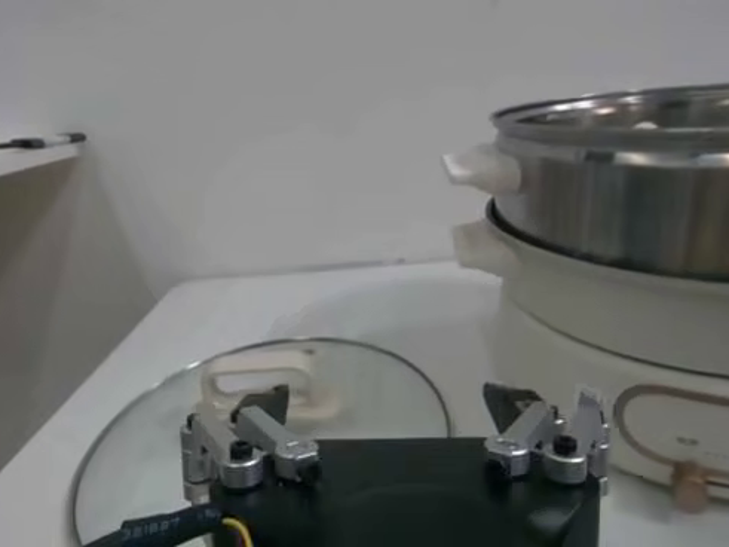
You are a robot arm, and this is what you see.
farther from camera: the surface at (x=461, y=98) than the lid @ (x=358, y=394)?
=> yes
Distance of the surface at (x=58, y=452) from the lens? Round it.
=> Somewhere near 39 centimeters.
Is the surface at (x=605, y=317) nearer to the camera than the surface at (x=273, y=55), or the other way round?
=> The surface at (x=605, y=317) is closer.
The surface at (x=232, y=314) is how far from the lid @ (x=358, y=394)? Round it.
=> approx 25 centimeters
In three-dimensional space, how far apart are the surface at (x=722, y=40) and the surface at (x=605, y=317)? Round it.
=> My estimate is 51 centimeters.
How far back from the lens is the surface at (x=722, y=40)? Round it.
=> It's roughly 58 centimeters from the lens.
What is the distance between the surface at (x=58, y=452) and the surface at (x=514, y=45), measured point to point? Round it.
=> It comes to 63 centimeters.
